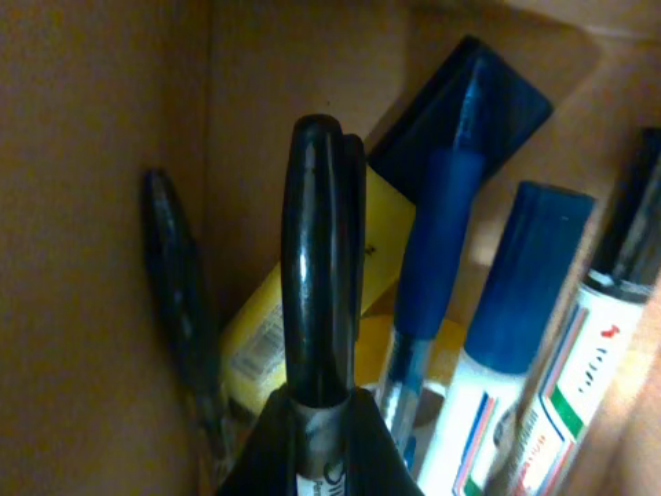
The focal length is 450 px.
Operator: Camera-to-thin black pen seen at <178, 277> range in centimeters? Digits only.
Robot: 10.4
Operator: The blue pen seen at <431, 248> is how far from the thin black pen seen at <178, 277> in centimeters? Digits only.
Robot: 5.9
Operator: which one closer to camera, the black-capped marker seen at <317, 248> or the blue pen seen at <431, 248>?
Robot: black-capped marker
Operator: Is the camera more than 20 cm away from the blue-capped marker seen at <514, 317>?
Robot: No
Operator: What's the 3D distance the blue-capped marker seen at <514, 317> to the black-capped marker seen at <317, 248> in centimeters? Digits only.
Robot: 5.4
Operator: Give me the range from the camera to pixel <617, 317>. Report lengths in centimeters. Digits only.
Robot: 10.6
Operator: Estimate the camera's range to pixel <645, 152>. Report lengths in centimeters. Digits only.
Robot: 10.2
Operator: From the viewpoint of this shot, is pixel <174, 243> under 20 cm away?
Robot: Yes
